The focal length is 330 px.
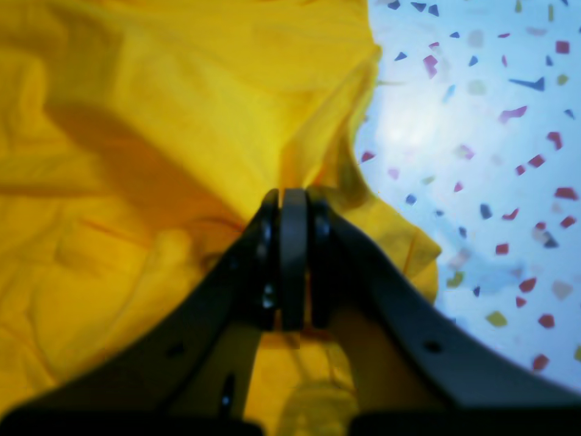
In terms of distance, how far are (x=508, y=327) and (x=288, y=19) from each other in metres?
0.244

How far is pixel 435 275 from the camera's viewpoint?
0.668 ft

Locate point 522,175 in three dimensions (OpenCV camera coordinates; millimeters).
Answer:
(152, -28, 213)

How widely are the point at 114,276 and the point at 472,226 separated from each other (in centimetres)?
22.5

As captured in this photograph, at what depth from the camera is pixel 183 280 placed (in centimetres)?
19.5

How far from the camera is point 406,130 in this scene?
21.6 centimetres

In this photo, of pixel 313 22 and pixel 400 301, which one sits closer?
pixel 400 301

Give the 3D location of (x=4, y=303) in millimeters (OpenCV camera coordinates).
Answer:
(-173, 52, 205)

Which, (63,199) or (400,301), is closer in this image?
(400,301)

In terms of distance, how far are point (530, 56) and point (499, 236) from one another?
127 mm

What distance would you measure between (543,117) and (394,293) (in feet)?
0.742

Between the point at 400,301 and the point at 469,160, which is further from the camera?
the point at 469,160

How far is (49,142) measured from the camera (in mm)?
216

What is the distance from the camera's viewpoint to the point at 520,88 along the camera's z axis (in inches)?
8.65

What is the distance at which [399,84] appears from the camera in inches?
8.64

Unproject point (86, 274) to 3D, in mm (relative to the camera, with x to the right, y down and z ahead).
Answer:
(-123, 34, 205)

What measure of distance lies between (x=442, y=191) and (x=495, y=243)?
4.7 centimetres

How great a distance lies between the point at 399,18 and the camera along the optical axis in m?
0.225

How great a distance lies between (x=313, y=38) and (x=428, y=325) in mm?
215

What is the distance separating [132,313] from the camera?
0.647ft

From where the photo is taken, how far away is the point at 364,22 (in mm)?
226
